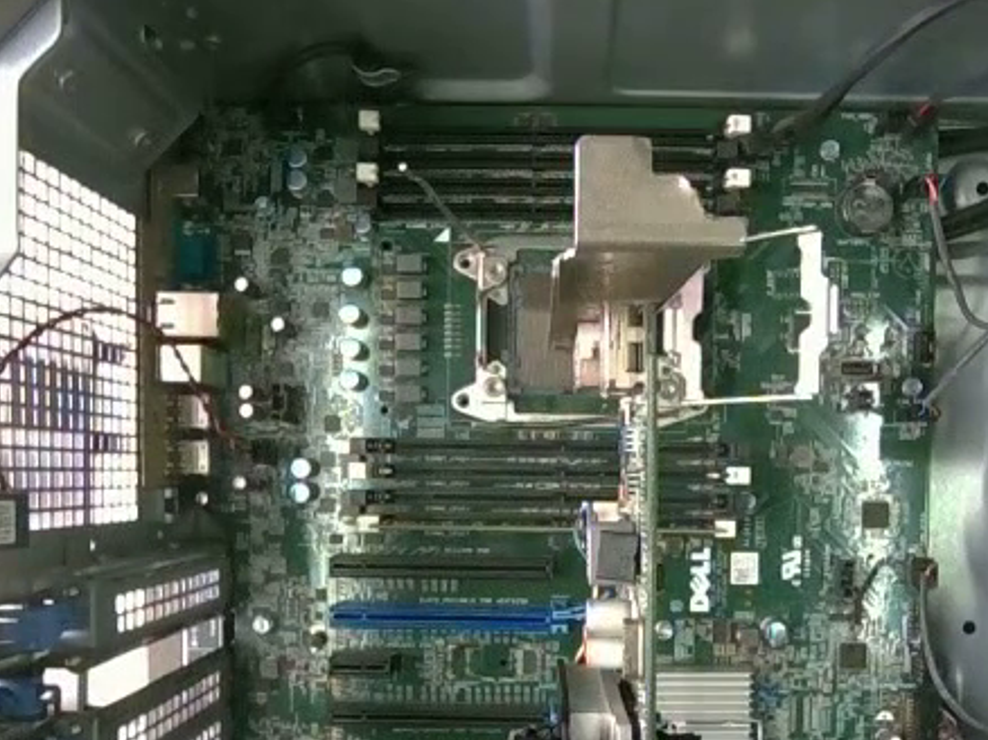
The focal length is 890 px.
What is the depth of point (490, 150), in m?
0.353
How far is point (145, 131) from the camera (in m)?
0.289
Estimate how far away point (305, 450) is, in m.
0.360
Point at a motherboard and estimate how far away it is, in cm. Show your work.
Pixel: (431, 472)
Edge pixels: (218, 485), (927, 473)
Size in pixels = sqrt((927 - 218)^2 + (485 - 473)^2) = 709 px
Real size: about 28.6 cm
Distance from the camera = focal length * real size / size in pixels = 890 * 28.6 / 709 = 35.9 cm
